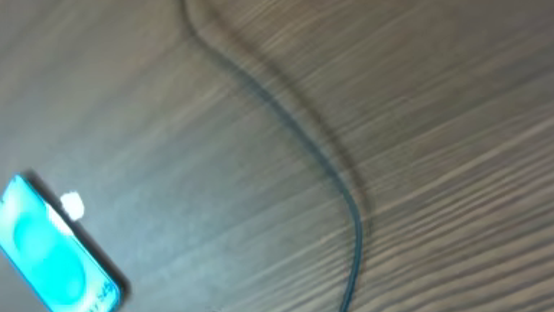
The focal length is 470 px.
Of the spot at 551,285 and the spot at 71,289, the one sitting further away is the spot at 71,289.
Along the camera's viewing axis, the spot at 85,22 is 36.6 cm out.
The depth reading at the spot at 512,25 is 27.3 cm.
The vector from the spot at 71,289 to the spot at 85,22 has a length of 21.7 cm.
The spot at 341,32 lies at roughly 30.2 cm from the camera.
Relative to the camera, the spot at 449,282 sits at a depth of 28.1 cm.
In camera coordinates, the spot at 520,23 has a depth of 27.1 cm.
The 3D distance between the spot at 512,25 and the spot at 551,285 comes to 14.2 cm.
